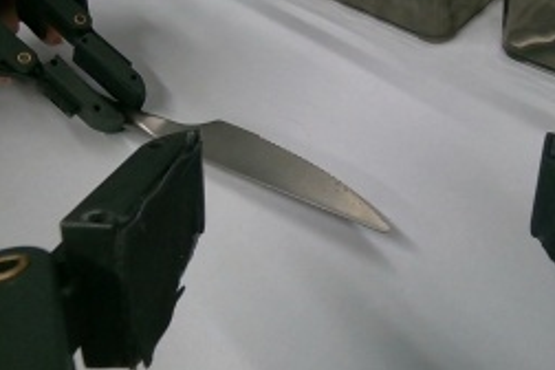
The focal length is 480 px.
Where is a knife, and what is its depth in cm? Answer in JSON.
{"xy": [280, 175], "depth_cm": 18.9}
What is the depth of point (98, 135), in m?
0.233
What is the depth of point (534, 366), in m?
0.128
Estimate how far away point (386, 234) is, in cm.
16.5
